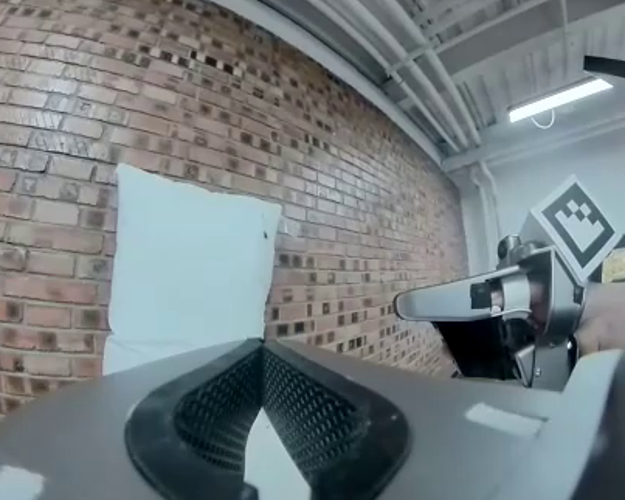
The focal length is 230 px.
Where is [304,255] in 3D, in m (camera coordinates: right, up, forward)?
(-0.028, -0.020, 0.881)

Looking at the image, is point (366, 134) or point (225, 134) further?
point (366, 134)

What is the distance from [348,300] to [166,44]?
1.238m

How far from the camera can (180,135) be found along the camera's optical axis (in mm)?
565

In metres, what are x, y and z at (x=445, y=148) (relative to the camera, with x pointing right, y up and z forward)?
(1.705, 1.211, 2.682)

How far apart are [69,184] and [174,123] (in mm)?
348

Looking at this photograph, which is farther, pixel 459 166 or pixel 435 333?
pixel 459 166

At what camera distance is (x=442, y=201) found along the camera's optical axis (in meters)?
2.379

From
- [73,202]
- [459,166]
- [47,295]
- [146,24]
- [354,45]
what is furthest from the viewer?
[459,166]

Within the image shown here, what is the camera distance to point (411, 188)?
1.748 m

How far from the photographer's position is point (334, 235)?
1015 mm

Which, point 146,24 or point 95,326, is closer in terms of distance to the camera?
point 95,326

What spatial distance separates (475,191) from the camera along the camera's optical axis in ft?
9.923

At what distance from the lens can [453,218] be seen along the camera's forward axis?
2668mm

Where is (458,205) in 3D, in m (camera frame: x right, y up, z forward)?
(1.959, 0.548, 2.971)

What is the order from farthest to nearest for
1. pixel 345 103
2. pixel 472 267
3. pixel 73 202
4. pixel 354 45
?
pixel 472 267
pixel 354 45
pixel 345 103
pixel 73 202

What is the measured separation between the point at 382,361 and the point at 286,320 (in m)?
0.739

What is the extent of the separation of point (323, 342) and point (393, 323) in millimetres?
588

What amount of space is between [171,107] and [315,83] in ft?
2.710

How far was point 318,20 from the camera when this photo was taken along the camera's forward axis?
114.7 centimetres

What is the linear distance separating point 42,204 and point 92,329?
0.323 meters

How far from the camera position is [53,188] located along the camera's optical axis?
0.321m

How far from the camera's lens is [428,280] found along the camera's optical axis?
5.866 ft
